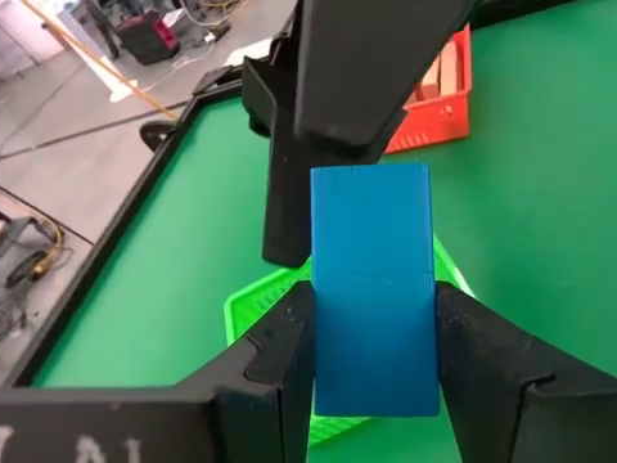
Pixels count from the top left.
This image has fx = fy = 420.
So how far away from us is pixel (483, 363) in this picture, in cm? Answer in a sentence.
In this image, the depth of pixel (483, 363) is roughly 7.1 cm.
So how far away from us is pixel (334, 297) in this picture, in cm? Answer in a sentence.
In this image, the depth of pixel (334, 297) is roughly 9.6 cm.
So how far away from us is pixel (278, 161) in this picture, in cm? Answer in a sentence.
In this image, the depth of pixel (278, 161) is roughly 12.0 cm.
